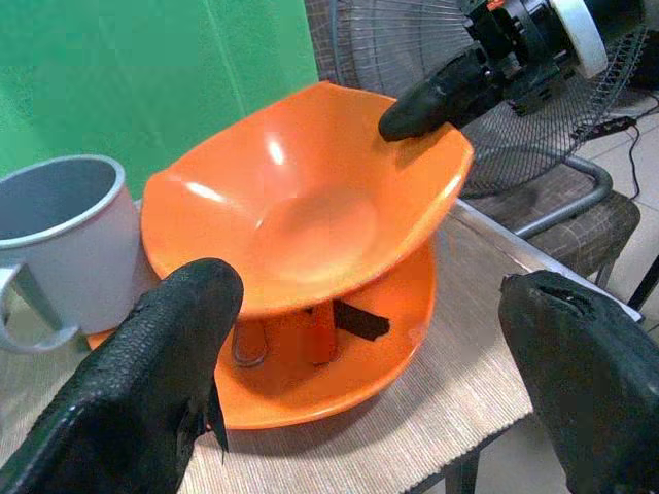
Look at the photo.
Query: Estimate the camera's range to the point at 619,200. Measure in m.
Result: Roughly 0.710 m.
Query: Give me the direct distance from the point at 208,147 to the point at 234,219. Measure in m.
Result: 0.057 m or so.
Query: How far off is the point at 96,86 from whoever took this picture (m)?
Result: About 0.318 m.
